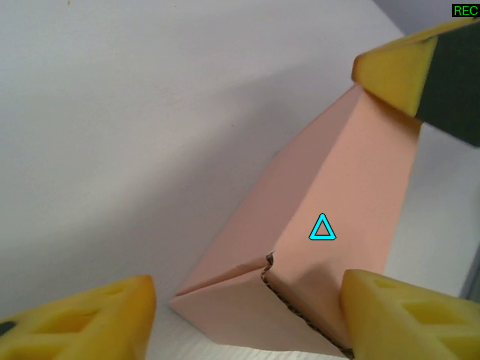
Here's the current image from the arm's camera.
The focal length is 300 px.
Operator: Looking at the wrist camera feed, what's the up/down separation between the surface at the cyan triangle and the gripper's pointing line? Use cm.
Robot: 1.3 cm up
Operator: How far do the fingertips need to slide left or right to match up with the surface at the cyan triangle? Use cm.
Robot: 2.7 cm right
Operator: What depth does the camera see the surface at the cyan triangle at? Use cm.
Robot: 10.1 cm
